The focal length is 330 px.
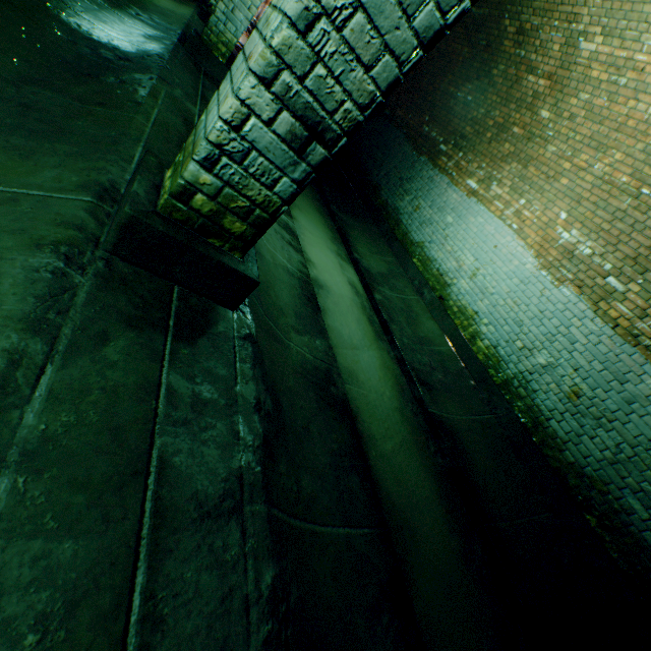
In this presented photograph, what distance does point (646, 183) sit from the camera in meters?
4.25

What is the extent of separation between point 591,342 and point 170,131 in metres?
5.32

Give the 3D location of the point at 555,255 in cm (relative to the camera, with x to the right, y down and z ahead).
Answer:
(353, -107, 498)

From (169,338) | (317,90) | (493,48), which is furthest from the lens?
(493,48)

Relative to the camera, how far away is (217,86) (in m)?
4.71

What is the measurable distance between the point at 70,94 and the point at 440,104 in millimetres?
8379

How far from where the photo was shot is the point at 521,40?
5793 millimetres

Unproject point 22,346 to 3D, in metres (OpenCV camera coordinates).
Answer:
(-0.85, 0.06, 0.91)

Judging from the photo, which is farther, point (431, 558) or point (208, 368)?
point (431, 558)

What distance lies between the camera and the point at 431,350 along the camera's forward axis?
523cm

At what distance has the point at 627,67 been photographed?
14.1 feet

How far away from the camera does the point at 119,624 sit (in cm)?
72

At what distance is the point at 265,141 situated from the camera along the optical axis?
4.12 ft

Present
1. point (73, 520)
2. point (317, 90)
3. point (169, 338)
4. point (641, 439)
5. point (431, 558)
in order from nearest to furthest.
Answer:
point (73, 520), point (317, 90), point (169, 338), point (431, 558), point (641, 439)

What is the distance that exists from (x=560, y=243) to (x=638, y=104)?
1867 mm

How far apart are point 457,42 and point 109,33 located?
290 inches

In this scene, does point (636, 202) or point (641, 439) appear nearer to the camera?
point (641, 439)

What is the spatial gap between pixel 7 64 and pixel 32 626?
10.1 ft

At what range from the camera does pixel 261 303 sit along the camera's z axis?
225 cm

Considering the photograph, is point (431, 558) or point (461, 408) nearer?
point (431, 558)

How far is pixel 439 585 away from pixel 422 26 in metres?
3.14

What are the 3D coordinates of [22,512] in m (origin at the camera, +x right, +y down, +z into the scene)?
(-0.67, 0.41, 0.72)

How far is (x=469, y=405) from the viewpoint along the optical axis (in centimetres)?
463
